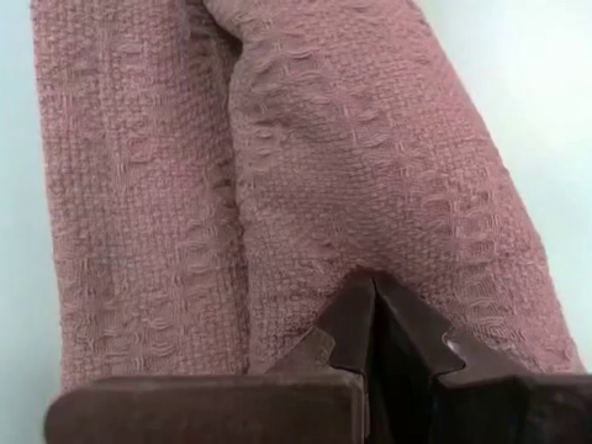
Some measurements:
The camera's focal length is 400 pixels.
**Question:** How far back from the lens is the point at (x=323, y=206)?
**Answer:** 0.111 m

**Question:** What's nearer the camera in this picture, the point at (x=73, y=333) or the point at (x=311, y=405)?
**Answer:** the point at (x=311, y=405)

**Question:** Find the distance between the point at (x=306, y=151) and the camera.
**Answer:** 0.112 m

